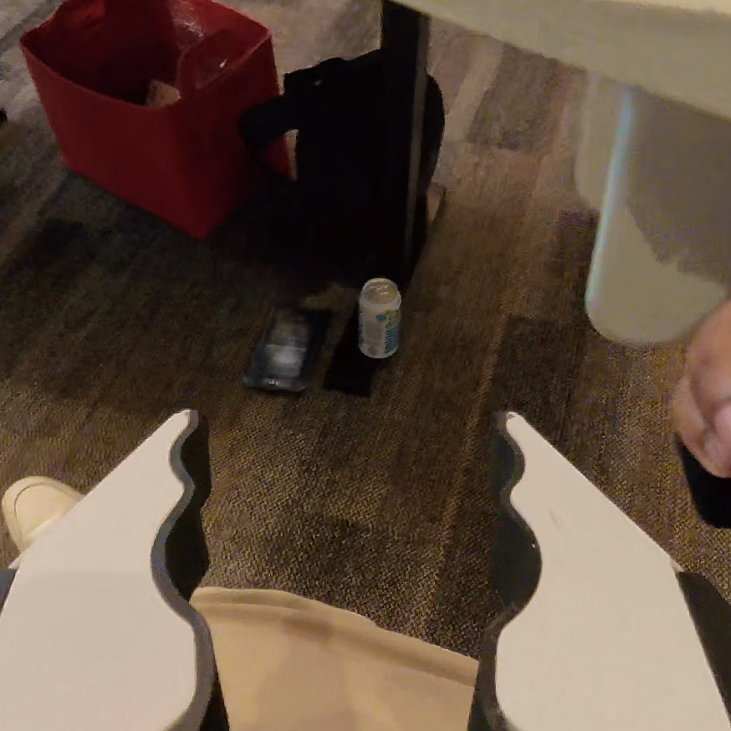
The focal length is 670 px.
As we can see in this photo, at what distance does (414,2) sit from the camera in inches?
4.32

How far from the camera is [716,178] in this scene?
11.6cm

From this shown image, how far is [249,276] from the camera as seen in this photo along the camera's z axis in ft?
4.361

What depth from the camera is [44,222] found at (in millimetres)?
1432

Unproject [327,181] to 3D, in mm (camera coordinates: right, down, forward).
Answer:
(-62, -263, 1110)

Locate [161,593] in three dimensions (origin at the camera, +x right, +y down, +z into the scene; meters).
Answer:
(-0.027, 0.031, 0.084)

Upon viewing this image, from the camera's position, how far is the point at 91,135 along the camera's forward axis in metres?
1.362

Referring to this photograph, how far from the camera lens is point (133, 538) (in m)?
0.094

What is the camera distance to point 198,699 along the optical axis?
0.068m

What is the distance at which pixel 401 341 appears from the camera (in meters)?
1.219

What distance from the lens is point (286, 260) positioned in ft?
4.471
